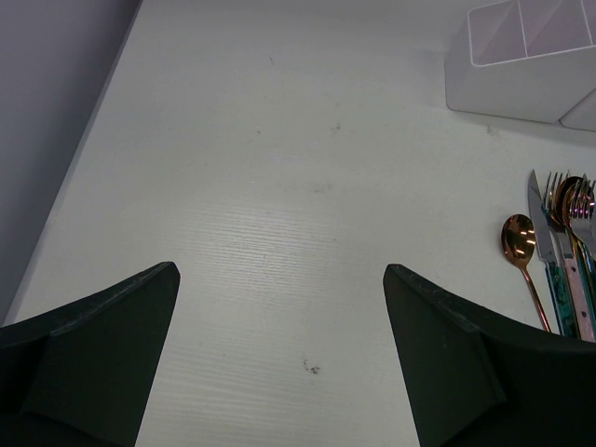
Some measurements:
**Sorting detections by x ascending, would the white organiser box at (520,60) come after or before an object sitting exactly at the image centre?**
After

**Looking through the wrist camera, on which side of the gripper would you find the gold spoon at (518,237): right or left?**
Right

